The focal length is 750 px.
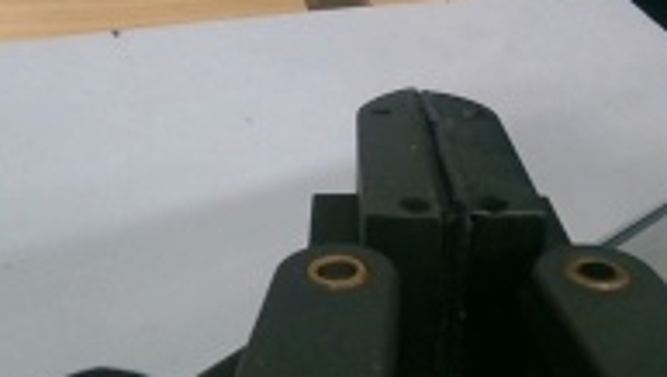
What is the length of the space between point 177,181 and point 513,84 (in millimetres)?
199

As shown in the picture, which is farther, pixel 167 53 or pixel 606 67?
pixel 606 67

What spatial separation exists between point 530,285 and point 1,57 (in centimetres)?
20.7

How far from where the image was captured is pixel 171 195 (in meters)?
0.23

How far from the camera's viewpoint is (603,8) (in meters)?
0.49

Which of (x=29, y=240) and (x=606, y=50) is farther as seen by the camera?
(x=606, y=50)

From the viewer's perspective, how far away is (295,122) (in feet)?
0.90

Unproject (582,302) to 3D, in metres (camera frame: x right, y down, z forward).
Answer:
(0.023, 0.010, 0.069)

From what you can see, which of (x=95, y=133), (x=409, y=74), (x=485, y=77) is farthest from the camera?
(x=485, y=77)

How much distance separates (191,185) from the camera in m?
0.23

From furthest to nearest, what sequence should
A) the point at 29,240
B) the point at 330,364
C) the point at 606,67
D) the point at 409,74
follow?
the point at 606,67
the point at 409,74
the point at 29,240
the point at 330,364

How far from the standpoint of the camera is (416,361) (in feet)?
0.28

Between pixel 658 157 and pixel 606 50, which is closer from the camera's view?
pixel 658 157

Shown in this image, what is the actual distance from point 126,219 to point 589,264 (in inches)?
6.30

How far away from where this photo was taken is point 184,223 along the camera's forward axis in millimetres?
221

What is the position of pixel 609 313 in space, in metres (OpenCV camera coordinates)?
(0.025, 0.011, 0.068)

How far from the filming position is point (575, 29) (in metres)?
0.45

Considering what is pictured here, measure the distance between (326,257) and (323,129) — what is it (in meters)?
0.20

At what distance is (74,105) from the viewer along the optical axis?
233 millimetres

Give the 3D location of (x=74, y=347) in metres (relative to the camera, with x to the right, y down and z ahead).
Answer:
(-0.061, 0.038, 0.181)

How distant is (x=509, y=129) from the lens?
1.107 feet

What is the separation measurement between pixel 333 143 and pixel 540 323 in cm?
20.7

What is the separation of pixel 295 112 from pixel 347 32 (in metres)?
0.07
